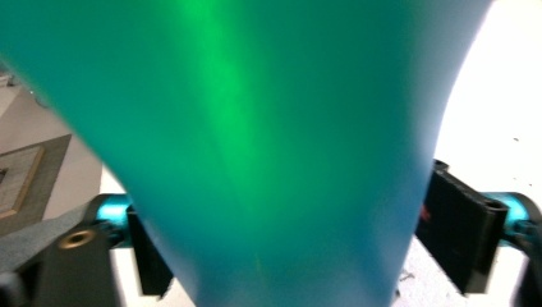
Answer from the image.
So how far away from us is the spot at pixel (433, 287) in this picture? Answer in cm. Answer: About 13.5 cm.
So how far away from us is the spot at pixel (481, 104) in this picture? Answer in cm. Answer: About 22.4 cm.
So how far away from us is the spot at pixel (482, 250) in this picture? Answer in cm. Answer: About 6.6 cm.
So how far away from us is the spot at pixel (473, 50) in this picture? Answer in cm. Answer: About 28.3 cm.
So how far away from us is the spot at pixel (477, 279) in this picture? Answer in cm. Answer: About 6.8 cm.
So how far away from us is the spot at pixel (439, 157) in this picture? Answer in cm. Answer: About 19.0 cm.
